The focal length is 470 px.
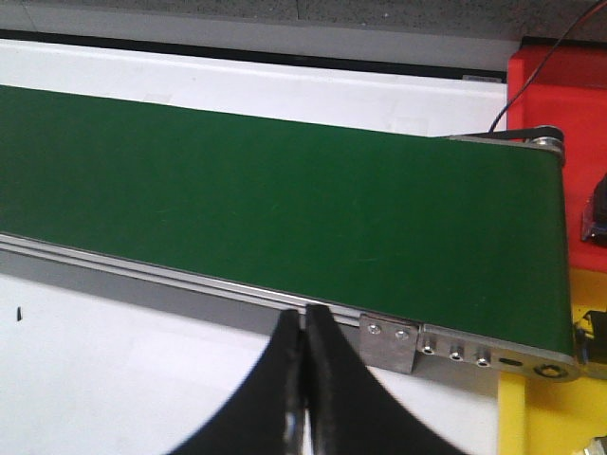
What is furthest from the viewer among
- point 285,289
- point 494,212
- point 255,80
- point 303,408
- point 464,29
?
point 255,80

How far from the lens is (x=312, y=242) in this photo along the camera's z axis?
29.5 cm

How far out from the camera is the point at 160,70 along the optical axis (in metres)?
0.556

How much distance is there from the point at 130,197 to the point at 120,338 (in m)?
0.105

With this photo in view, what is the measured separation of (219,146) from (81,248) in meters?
0.122

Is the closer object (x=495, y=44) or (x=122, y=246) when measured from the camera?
(x=122, y=246)

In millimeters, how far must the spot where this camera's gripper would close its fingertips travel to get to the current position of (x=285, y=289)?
160

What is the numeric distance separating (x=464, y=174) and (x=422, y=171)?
27 millimetres

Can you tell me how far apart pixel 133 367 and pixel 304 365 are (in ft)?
0.912

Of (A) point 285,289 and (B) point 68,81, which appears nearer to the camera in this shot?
(A) point 285,289

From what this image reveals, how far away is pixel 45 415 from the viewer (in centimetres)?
31.5

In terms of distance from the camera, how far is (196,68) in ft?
1.806

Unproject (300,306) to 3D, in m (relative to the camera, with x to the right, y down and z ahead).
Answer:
(0.000, 0.054, 0.278)

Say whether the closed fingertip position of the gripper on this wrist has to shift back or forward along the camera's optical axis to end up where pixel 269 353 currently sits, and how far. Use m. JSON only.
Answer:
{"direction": "back", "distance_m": 0.025}

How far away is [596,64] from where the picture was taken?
0.436m

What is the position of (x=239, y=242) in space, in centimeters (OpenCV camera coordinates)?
(-3.9, 1.6, 30.0)

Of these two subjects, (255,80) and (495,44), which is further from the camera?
(255,80)

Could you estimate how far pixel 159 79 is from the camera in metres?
0.545

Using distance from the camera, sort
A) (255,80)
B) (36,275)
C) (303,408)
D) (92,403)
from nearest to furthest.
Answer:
(303,408) → (92,403) → (36,275) → (255,80)

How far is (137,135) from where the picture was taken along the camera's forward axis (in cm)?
37.6

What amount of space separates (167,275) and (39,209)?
0.116 metres

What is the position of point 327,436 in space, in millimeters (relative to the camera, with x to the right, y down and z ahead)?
(4, 31, 67)

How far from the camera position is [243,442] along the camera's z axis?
64 millimetres

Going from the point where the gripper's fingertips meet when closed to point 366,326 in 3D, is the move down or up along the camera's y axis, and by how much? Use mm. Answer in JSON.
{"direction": "down", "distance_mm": 31}

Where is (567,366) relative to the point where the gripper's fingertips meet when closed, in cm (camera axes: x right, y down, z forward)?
(13.2, 4.4, 12.2)

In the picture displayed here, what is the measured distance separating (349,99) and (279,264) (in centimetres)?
26.0

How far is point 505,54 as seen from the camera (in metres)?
0.460
